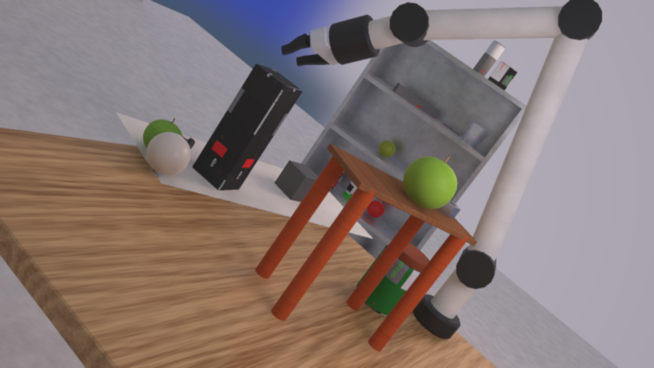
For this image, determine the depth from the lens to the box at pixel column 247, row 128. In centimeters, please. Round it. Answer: 103 cm
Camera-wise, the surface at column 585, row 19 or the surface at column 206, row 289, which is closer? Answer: the surface at column 206, row 289
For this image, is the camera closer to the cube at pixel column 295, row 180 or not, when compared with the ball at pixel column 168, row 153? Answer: no
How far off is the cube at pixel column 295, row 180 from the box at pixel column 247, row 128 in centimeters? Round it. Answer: 23 cm
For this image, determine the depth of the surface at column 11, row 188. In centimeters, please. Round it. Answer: 70 cm
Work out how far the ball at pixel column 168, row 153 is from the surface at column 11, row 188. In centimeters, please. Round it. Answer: 27 cm
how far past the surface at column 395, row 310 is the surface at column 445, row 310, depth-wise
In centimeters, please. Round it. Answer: 20 cm
